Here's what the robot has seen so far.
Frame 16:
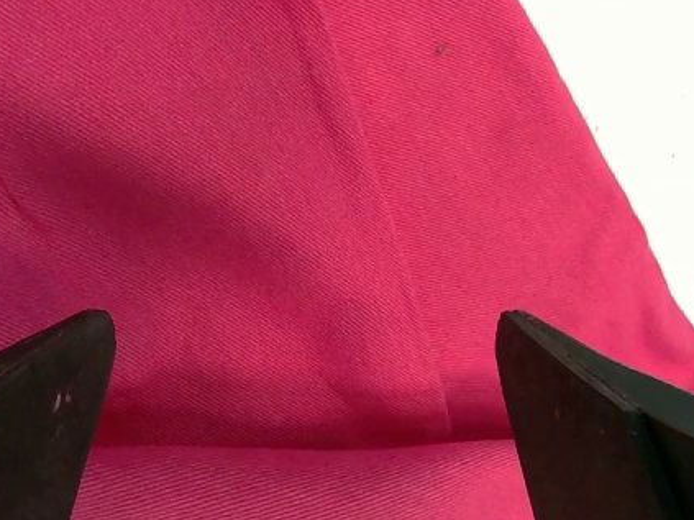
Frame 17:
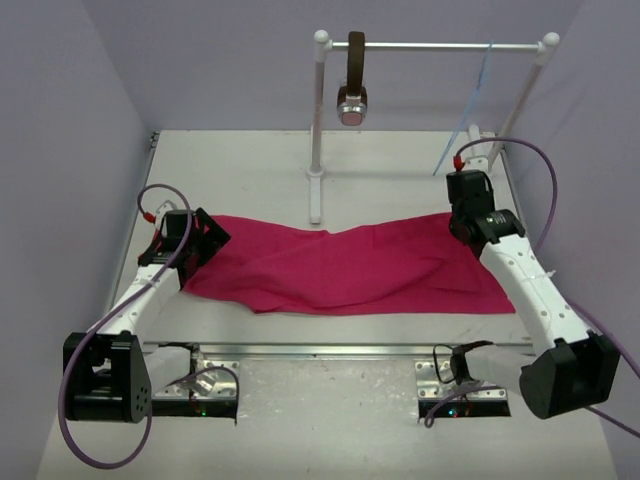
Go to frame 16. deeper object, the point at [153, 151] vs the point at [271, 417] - the point at [271, 417]
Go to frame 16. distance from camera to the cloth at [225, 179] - 20 cm
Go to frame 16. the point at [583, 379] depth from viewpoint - 10 cm
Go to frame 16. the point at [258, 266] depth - 21 cm
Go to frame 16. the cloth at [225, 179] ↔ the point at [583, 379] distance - 13 cm
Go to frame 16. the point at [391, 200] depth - 23 cm
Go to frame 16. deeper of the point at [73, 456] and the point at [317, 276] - the point at [317, 276]
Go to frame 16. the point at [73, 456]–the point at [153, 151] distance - 10 cm
